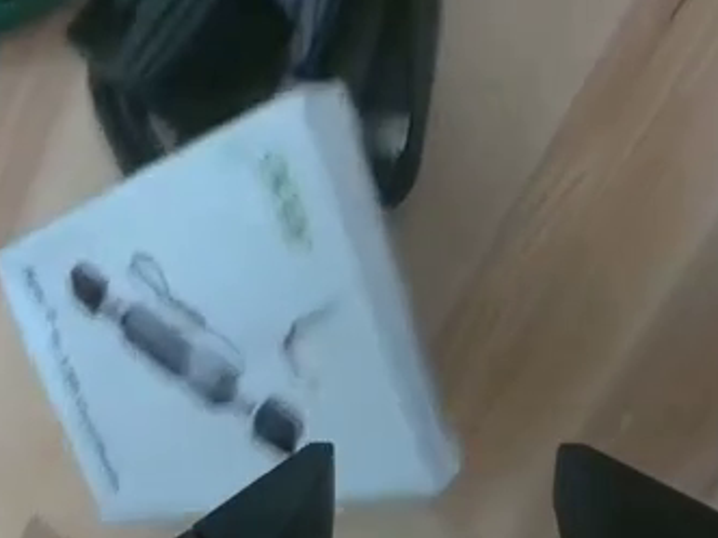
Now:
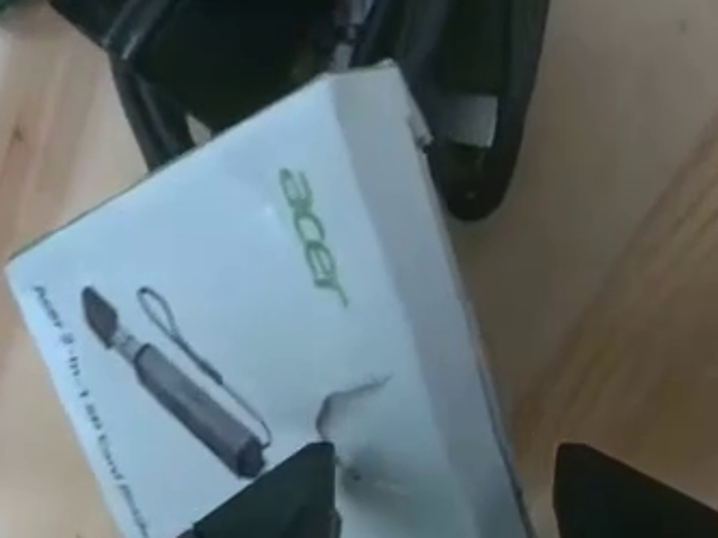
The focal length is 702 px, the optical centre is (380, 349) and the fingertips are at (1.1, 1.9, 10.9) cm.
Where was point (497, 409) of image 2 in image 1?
[420, 328]
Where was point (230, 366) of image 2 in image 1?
[213, 310]
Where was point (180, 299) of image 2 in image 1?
[170, 260]
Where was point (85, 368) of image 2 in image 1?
[67, 338]
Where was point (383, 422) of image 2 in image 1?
[343, 338]
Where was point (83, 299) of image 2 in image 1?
[72, 275]
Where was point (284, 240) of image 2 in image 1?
[262, 207]
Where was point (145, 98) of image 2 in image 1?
[123, 112]
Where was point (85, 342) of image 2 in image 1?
[69, 314]
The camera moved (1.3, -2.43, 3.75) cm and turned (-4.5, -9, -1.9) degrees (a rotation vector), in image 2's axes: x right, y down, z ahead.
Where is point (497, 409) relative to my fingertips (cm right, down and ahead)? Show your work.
Match in image 1: (420, 328)
Lens distortion: small
Without the rotation = (420, 328) rotated by (4.5, 9, 1.9) degrees = (535, 275)
Parallax in y = 275 − 409 = -134 px
Pixels from centre = 275 − 349 = -74 px
Depth = (focal length × move down − pixels from centre × move ahead) ÷ parallax = (702 × (-2.43) − (-74) × 3.75) ÷ (-134) = (-1705.86 − (-277.5)) ÷ (-134) = -1428.36 ÷ (-134) = 10.7 cm
Right of the camera = (x − centre x) × depth ÷ focal length = (497 − 380) × 10.7 ÷ 702 = 1.8 cm
Down from the camera = (y − centre y) × depth ÷ focal length = (409 − 349) × 10.7 ÷ 702 = 0.9 cm
Offset = (right, down, depth) − fingertips = (1.8, 0.9, 10.7) − (1.1, 1.9, 10.9) = (0.7, -1.0, -0.2) cm
Would closing now pinch that exact spot? yes
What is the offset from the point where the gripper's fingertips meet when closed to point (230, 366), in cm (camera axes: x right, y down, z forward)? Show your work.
Match in image 1: (213, 310)
Lens distortion: small
Without the rotation = (213, 310) rotated by (4.5, 9, 1.9) degrees = (328, 252)
Parallax in y = 252 − 366 = -114 px
Pixels from centre = 252 − 349 = -97 px
Depth = (focal length × move down − pixels from centre × move ahead) ÷ parallax = (702 × (-2.43) − (-97) × 3.75) ÷ (-114) = (-1705.86 − (-363.75)) ÷ (-114) = -1342.11 ÷ (-114) = 11.8 cm
Right of the camera = (x − centre x) × depth ÷ focal length = (230 − 380) × 11.8 ÷ 702 = -2.5 cm
Down from the camera = (y − centre y) × depth ÷ focal length = (366 − 349) × 11.8 ÷ 702 = 0.3 cm
Offset = (right, down, depth) − fingertips = (-2.5, 0.3, 11.8) − (1.1, 1.9, 10.9) = (-3.6, -1.6, 0.9) cm
Would closing now pinch that exact spot? maybe
